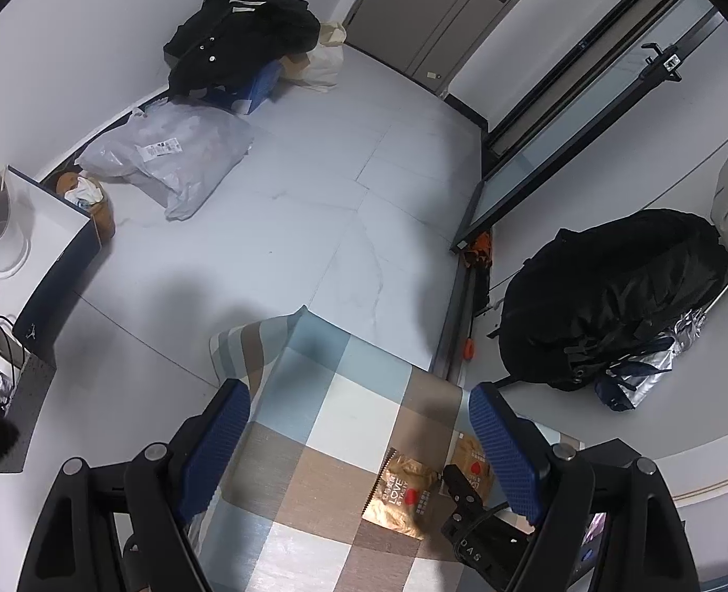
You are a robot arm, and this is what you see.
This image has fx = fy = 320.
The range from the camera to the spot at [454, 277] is 40.3 inches.
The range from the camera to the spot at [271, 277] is 28.6 inches.
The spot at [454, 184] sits 51.9 inches from the camera.
